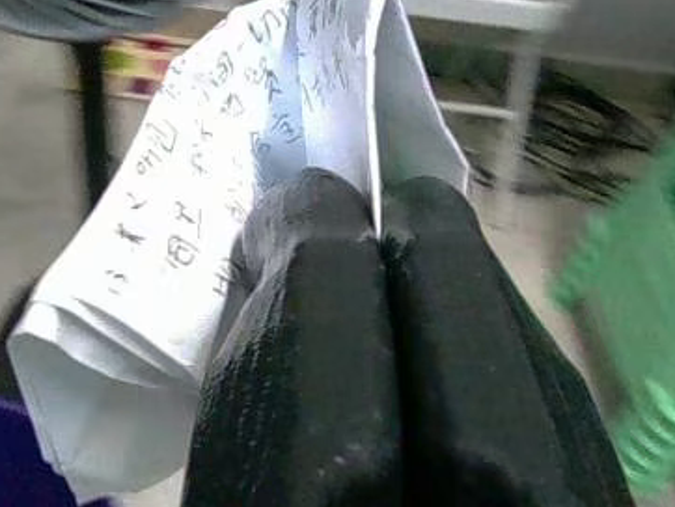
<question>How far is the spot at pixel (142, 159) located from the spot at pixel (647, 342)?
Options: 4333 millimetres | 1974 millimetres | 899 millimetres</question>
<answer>899 millimetres</answer>
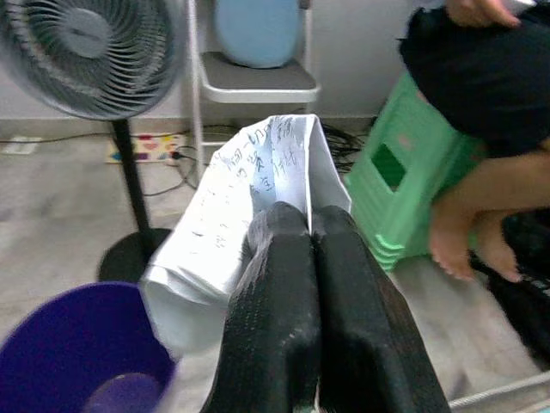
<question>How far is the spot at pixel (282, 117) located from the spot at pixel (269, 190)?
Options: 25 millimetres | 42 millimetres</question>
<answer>25 millimetres</answer>
